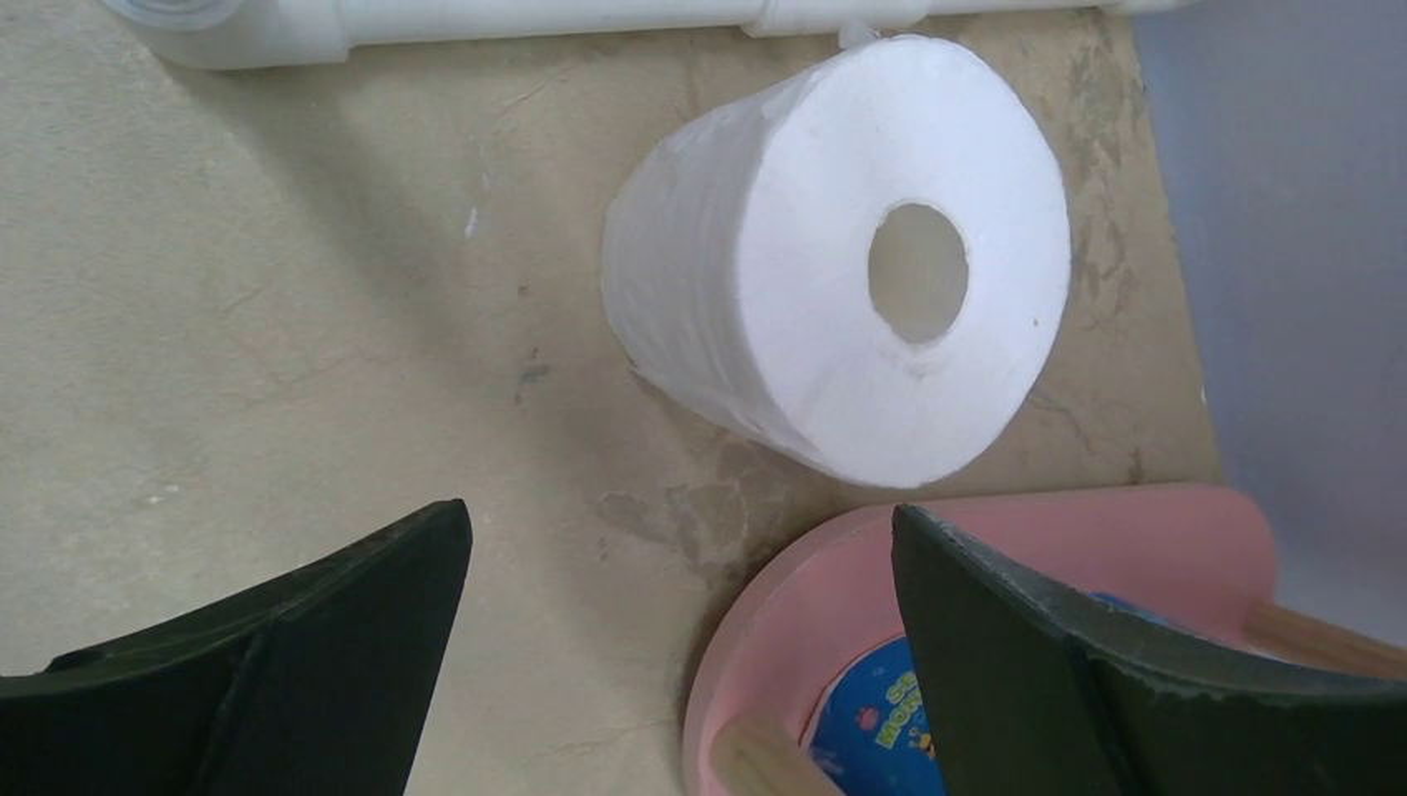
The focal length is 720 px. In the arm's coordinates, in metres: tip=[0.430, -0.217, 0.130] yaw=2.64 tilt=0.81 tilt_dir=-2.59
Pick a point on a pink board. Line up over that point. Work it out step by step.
Pink board: pixel (1165, 546)
Spot straight below the gripper: (536, 424)
Offset right in the picture ≈ 0.331 m
Offset up in the picture ≈ -0.089 m
Picture right, in the arm's axes = (cos(yaw), sin(yaw)) = (cos(2.64), sin(2.64)) = (-0.877, 0.481)
Picture up, in the arm's axes = (-sin(yaw), cos(yaw)) = (-0.481, -0.877)
Move = offset right · picture right + offset up · picture up = 0.331 · (-0.877, 0.481) + (-0.089) · (-0.481, -0.877) = (-0.247, 0.237) m
Goal = tip + move = (0.430, -0.217) + (-0.247, 0.237) = (0.183, 0.020) m
Distance to move = √((-0.247)² + 0.237²) = 0.342 m
Already lined up (within 0.02 m)? 0.342 ≥ 0.02, so no
